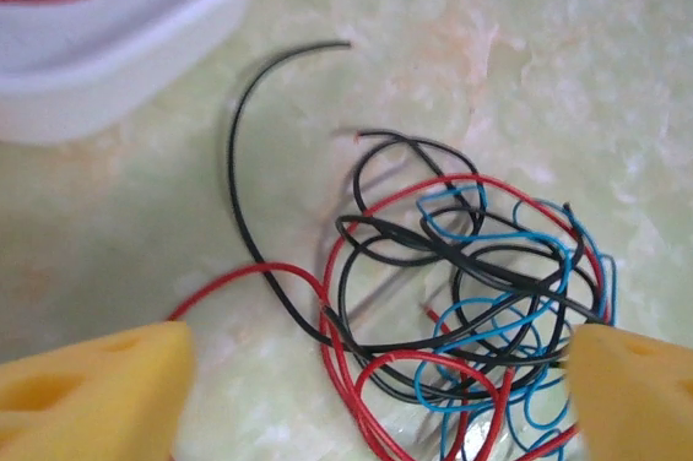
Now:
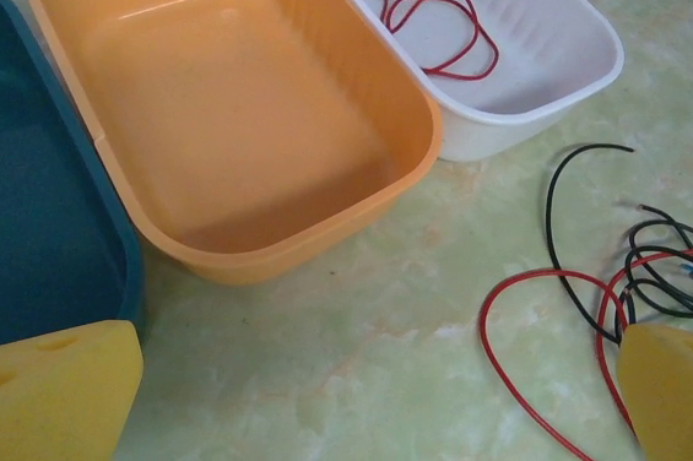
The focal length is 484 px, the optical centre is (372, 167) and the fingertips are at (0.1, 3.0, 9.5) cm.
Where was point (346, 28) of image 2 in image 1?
out of view
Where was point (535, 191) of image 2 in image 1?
[213, 149]
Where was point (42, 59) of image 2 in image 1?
out of view
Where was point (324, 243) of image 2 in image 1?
out of view
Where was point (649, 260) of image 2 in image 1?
[376, 210]
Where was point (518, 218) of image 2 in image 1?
[190, 200]
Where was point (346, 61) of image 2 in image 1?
out of view
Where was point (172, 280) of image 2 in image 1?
out of view
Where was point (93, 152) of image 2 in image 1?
out of view
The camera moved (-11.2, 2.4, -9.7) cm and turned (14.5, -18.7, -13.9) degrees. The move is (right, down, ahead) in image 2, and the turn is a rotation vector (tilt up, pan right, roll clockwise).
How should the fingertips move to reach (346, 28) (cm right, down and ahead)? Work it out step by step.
Match in image 1: out of view, so can't triangulate
Estimated depth: about 30.4 cm
Right of the camera = (x - centre x) * depth / focal length = (346 - 372) * 30.4 / 484 = -1.6 cm
Down from the camera = (y - centre y) * depth / focal length = (28 - 167) * 30.4 / 484 = -8.7 cm
From the fingertips = (right, down, depth) - fingertips = (-1.6, -8.7, 30.4) - (0.1, 3.0, 9.5) = (-1.7, -11.7, 20.9) cm
Between the fingers? no
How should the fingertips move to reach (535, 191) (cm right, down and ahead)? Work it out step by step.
Match in image 1: (213, 149)
Lens distortion: small
With the camera's turn undone = (213, 149) rotated by (-14.5, 18.7, 13.9) degrees = (368, 253)
Disparity in x = 368 - 535 = -167 px
Pixels from centre = 368 - 372 = -4 px
Depth = (focal length * move right - pixels from centre * move ahead) / disparity = (484 * (-11.2) - (-4) * (-9.7)) / (-167) = (-5420.8 - 38.8) / (-167) = -5459.6 / (-167) = 32.7 cm
Right of the camera = (x - centre x) * depth / focal length = (535 - 372) * 32.7 / 484 = 11.0 cm
Down from the camera = (y - centre y) * depth / focal length = (191 - 167) * 32.7 / 484 = 1.6 cm
From the fingertips = (right, down, depth) - fingertips = (11.0, 1.6, 32.7) - (0.1, 3.0, 9.5) = (10.9, -1.4, 23.2) cm
Between the fingers? no
